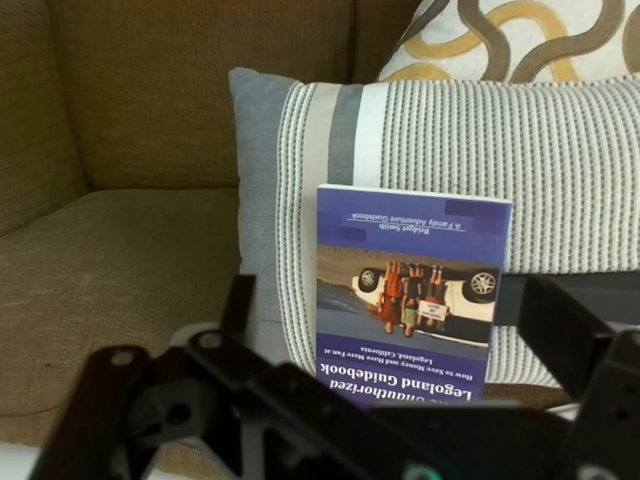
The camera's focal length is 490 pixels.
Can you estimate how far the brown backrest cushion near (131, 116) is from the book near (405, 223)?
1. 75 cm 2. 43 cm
1.
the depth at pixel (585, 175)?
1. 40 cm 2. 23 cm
1.
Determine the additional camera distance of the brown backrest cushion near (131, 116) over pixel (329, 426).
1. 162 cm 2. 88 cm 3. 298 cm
2.
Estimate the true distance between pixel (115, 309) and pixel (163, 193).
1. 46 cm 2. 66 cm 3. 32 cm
3.
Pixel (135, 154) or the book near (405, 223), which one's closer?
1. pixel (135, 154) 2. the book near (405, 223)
2.
